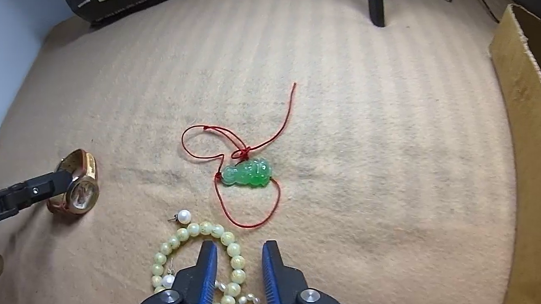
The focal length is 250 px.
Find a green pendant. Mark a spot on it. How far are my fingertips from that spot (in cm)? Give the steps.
Where the fingertips would meet: at (241, 252), depth ≈ 12.9 cm
Green pendant: at (255, 172), depth ≈ 15.0 cm
Forward = object depth − fingertip depth = 15.0 − 12.9 = 2.1 cm
Right of the fingertips ≈ 0.8 cm
Down from the fingertips ≈ -4.3 cm
Total distance = √(forward² + right² + down²) = √(2.1² + 0.8² + (-4.3)²) = 4.9 cm
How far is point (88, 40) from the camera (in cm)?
31.9
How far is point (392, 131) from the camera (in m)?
0.13
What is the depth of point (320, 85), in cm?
16.0
